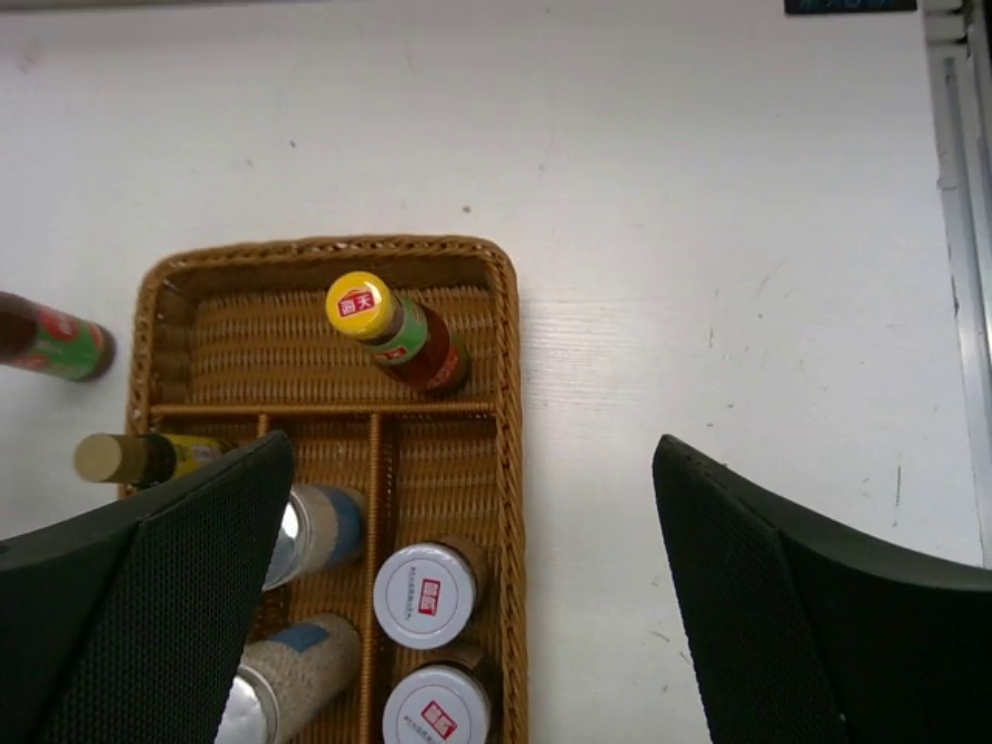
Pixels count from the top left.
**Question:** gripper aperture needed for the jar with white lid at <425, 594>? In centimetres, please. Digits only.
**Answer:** 6.5

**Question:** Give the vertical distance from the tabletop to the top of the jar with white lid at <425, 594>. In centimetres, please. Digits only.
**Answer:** 10.3

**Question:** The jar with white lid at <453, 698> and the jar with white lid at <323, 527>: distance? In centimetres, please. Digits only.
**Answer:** 12.5

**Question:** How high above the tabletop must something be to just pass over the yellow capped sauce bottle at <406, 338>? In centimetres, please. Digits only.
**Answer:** 19.9

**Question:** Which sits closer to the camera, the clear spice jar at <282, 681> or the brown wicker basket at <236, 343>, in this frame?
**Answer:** clear spice jar

